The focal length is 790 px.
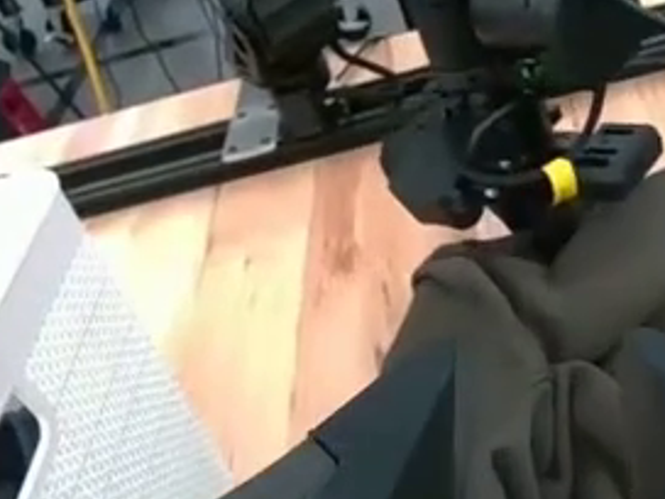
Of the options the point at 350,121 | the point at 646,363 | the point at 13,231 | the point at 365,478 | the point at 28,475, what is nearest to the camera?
the point at 365,478

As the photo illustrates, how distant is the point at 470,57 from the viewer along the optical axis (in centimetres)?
41.1

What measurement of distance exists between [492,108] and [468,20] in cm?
5.6

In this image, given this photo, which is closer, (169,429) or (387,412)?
(387,412)

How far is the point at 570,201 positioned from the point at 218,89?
1.602ft

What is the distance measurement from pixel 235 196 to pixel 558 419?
411 mm

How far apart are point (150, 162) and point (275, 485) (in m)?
0.723

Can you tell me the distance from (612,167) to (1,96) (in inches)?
76.36

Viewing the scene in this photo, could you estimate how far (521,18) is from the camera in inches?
14.33

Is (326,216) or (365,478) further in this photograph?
(326,216)

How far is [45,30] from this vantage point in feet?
10.310

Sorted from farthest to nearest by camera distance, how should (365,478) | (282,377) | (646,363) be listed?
(282,377)
(646,363)
(365,478)

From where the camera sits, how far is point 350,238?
61.8 cm

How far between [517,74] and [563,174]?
64 millimetres

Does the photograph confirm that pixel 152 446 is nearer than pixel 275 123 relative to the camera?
Yes

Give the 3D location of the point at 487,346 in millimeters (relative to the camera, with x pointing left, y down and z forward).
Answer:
(-78, 49, 393)

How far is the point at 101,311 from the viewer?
0.380 m

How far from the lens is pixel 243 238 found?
26.19 inches

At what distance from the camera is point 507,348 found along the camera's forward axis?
0.388m

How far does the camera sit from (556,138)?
464 mm

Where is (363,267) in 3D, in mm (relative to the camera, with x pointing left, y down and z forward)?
(-24, 13, 588)

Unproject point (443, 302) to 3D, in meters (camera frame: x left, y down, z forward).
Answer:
(-0.060, 0.028, 0.420)

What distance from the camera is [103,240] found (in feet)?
2.402
